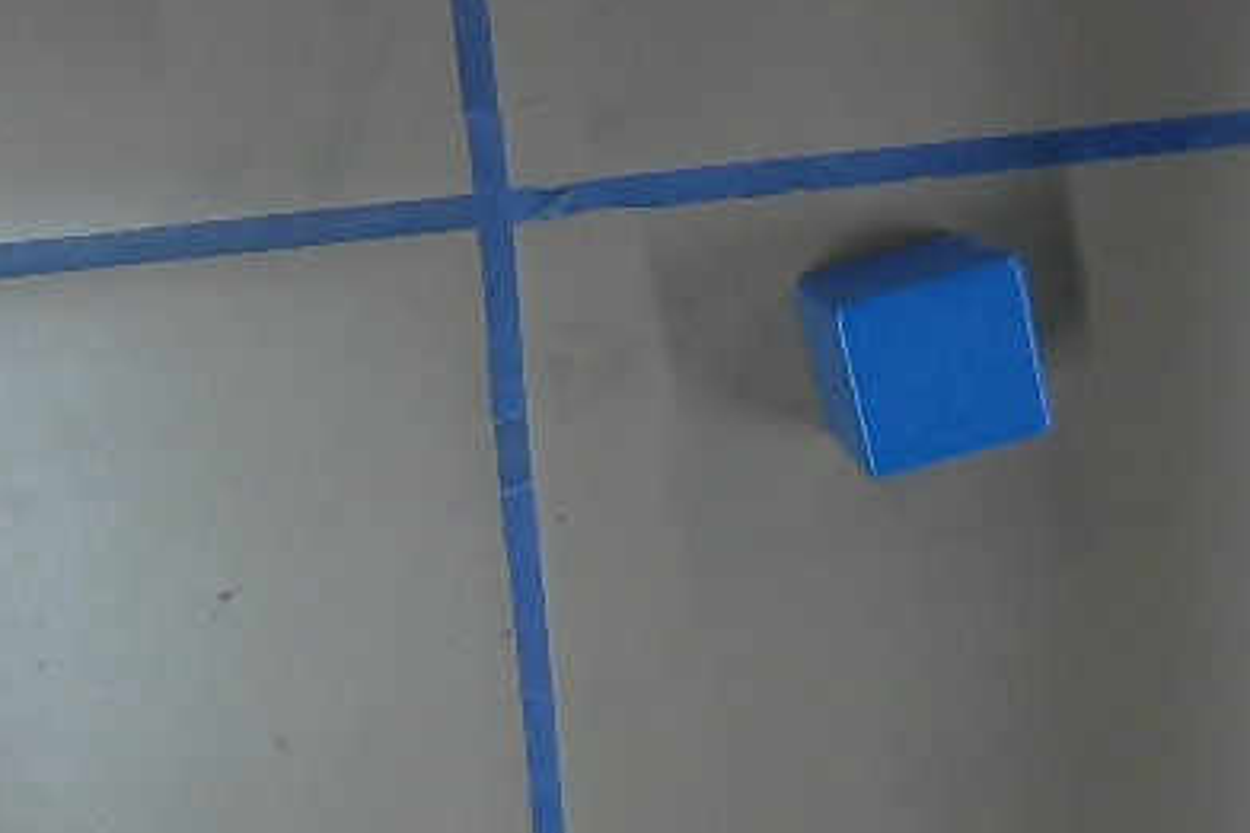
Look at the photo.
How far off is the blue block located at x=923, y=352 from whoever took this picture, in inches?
15.1 in from the camera.
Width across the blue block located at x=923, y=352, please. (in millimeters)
61 mm
